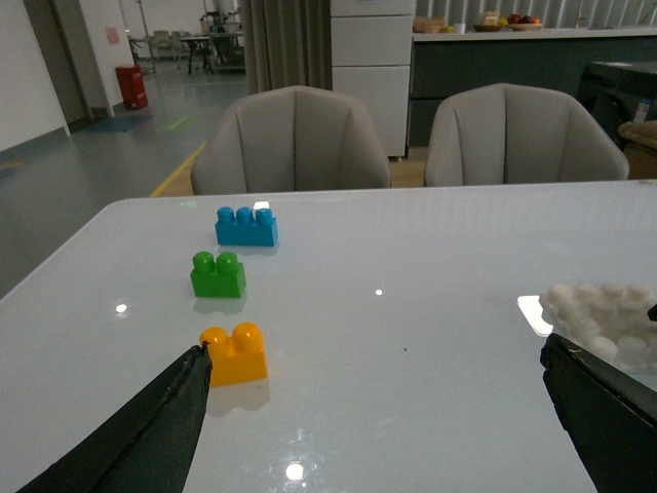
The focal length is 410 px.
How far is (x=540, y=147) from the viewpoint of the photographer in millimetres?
1024

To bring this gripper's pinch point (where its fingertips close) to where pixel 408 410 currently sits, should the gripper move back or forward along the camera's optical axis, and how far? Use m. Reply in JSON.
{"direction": "forward", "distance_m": 0.286}

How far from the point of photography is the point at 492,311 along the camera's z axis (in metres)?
0.506

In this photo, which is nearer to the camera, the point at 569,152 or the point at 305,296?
the point at 305,296

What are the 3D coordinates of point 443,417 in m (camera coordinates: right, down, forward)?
(0.108, 0.154, 0.380)

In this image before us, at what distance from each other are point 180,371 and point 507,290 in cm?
53.7

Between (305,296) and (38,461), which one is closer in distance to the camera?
(38,461)

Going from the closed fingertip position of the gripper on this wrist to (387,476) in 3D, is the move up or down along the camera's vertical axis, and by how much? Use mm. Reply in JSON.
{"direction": "down", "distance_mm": 162}

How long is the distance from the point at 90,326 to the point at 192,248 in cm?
21.2

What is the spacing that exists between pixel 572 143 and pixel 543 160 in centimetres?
7.4

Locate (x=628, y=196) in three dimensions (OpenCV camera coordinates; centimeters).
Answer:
(61.1, -11.3, 82.4)

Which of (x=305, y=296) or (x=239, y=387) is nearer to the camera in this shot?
(x=239, y=387)

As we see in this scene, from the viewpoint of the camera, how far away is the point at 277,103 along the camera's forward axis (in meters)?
1.049

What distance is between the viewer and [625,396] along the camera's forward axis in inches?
2.96

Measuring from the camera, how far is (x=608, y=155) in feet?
3.124

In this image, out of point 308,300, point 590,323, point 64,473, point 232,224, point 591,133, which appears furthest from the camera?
point 591,133

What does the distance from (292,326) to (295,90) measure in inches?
29.59

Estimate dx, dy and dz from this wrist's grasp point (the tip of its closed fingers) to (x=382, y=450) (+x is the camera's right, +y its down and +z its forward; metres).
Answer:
(0.038, 0.150, 0.252)

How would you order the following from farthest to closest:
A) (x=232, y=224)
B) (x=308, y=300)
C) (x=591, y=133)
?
1. (x=591, y=133)
2. (x=232, y=224)
3. (x=308, y=300)

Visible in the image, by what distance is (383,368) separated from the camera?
0.436 meters

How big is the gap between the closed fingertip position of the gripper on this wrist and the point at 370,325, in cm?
40.4

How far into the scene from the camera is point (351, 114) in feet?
3.337

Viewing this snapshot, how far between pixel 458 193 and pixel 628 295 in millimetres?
447

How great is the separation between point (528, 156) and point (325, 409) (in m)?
0.911

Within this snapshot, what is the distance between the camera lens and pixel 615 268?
0.585 m

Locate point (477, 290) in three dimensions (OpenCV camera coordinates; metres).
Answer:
(0.202, 0.051, 0.552)

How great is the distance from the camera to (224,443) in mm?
363
